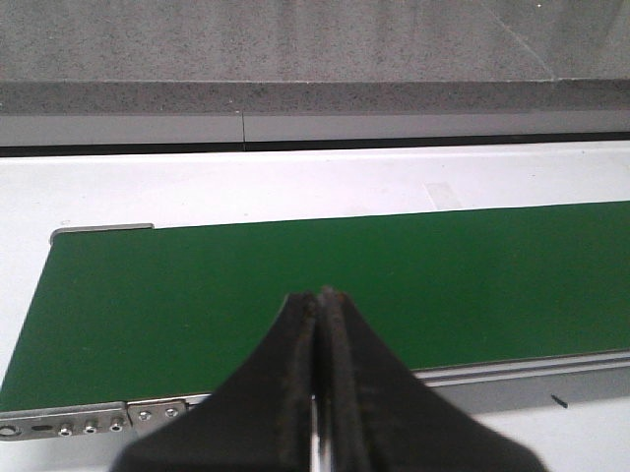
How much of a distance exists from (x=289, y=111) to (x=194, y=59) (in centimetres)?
12.6

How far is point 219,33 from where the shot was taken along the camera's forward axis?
62.5 centimetres

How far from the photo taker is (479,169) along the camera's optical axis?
1.973ft

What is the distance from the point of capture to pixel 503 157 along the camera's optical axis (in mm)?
625

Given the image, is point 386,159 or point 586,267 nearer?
point 586,267

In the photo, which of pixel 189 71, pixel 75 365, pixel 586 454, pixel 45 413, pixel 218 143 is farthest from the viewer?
pixel 218 143

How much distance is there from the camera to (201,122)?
0.572m

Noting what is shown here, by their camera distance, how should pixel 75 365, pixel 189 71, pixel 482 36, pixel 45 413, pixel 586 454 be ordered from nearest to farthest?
pixel 45 413 < pixel 75 365 < pixel 586 454 < pixel 189 71 < pixel 482 36

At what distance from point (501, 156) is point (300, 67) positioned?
282 millimetres

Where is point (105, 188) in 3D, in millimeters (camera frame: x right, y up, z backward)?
(-231, 28, -534)

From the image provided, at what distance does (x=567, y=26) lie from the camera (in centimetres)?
72.5

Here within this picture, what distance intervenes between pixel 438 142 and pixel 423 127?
1.30 inches

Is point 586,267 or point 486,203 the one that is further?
point 486,203

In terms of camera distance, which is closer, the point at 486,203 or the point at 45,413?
the point at 45,413

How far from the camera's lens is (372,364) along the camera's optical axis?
0.075 meters

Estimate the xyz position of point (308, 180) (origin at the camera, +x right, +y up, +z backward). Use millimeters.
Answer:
(-9, 40, -567)

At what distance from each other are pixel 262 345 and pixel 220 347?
9.97 inches

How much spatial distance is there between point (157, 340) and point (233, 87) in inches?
12.26

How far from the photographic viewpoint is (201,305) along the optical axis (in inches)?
13.60

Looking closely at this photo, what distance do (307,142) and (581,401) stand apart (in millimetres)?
399

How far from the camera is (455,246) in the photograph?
40.3cm

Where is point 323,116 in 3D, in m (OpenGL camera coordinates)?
(0.009, 0.119, -0.587)

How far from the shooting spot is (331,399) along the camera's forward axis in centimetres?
7.5
